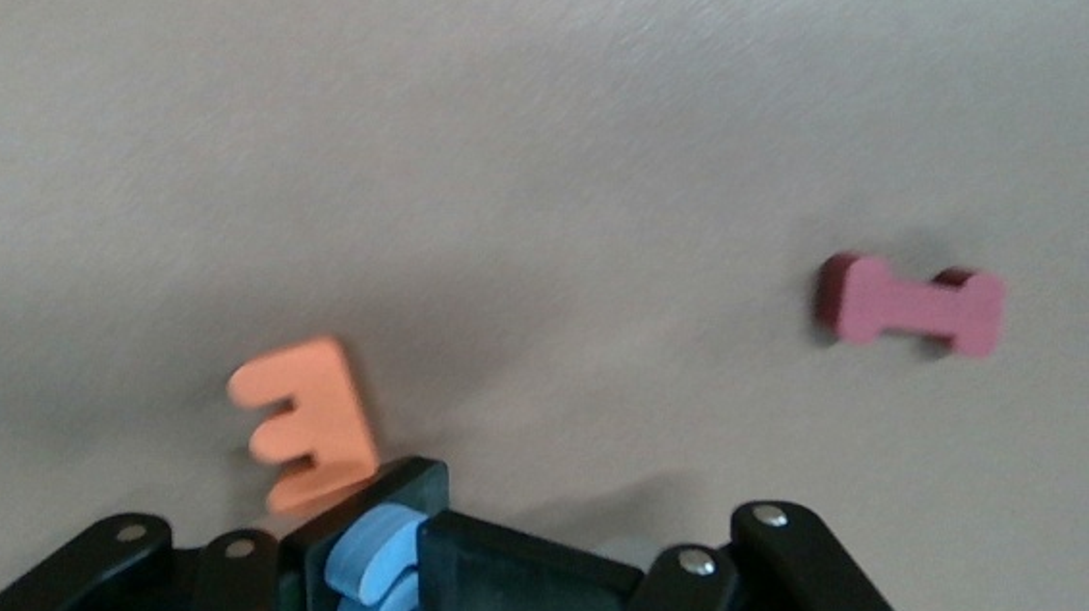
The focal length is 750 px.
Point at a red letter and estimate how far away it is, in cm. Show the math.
Position in the image: (908, 305)
Endpoints: (816, 292), (1003, 319)
Apparent size = √((1003 - 816)² + (319 - 292)²) = 189 px
Real size ≈ 3.5 cm
Distance from the camera = focal length × real size / apparent size = 750 × 3.5 / 189 = 13.9 cm
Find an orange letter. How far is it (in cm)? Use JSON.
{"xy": [307, 421], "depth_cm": 14.1}
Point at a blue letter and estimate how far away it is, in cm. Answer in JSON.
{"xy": [372, 561], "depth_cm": 11.5}
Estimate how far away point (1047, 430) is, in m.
0.154
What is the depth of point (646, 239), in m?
0.149
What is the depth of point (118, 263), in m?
0.146
